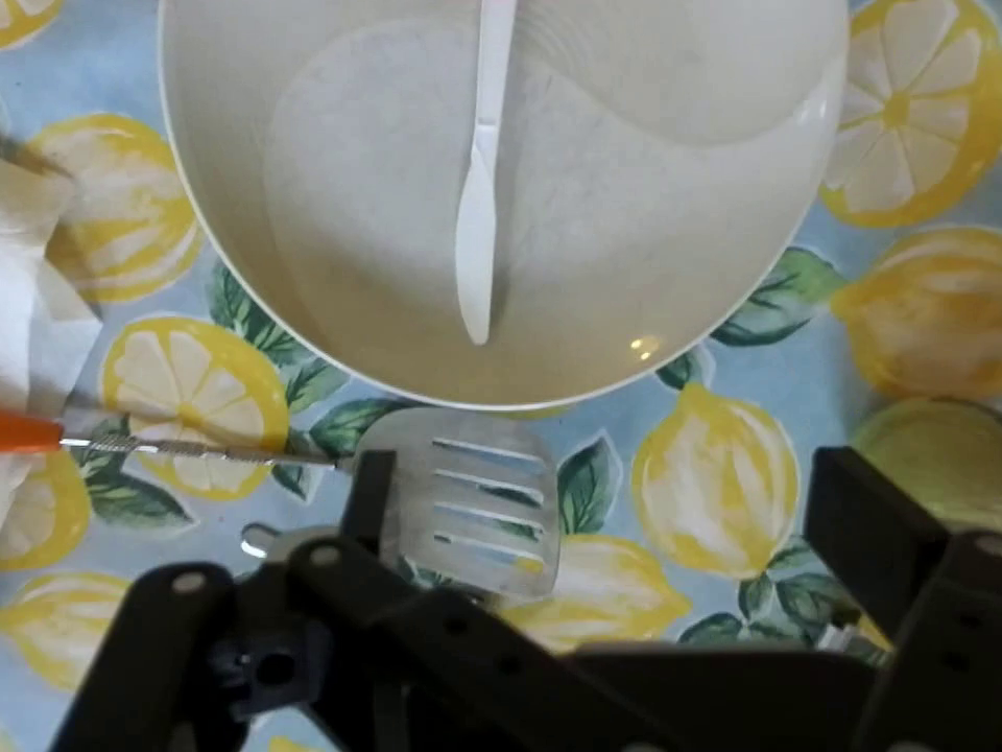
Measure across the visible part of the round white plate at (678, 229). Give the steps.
True span ≈ 20.9 cm
Edges: (194, 205), (810, 205)
Span in the image = 810 − 194 = 616 px
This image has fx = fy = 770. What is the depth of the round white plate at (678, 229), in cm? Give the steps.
Distance from the camera = focal length × true span ÷ span in the image = 770 × 20.9 ÷ 616 = 26.1 cm
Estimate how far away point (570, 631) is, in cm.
35.3
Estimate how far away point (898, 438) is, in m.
0.29
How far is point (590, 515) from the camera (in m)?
0.33
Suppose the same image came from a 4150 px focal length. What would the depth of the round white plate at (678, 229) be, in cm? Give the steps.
Distance from the camera = focal length × true span ÷ span in the image = 4150 × 20.9 ÷ 616 = 140.8 cm
